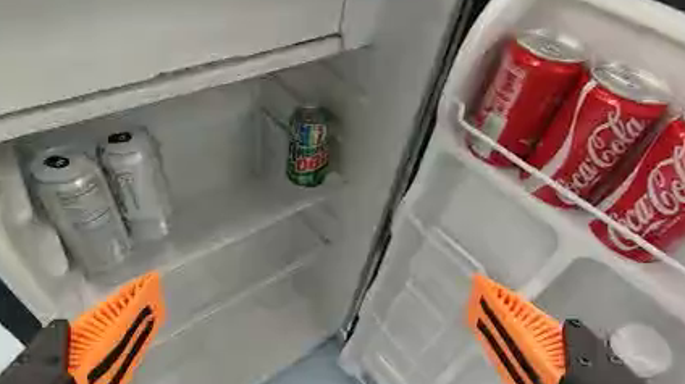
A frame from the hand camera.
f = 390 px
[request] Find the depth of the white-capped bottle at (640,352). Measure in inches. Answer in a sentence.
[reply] Relative to the camera, the white-capped bottle at (640,352) sits at a depth of 12.1 in.
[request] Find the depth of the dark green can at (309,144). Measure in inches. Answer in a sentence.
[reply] Relative to the camera, the dark green can at (309,144) sits at a depth of 21.5 in.
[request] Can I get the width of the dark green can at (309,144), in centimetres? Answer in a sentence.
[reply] From the image, the width of the dark green can at (309,144) is estimated at 6.1 cm.
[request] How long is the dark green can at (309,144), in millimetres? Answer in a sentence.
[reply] The actual length of the dark green can at (309,144) is close to 119 mm.
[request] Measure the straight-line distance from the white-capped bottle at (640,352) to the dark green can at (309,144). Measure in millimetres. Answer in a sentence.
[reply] The real-world distance between the white-capped bottle at (640,352) and the dark green can at (309,144) is approximately 415 mm.
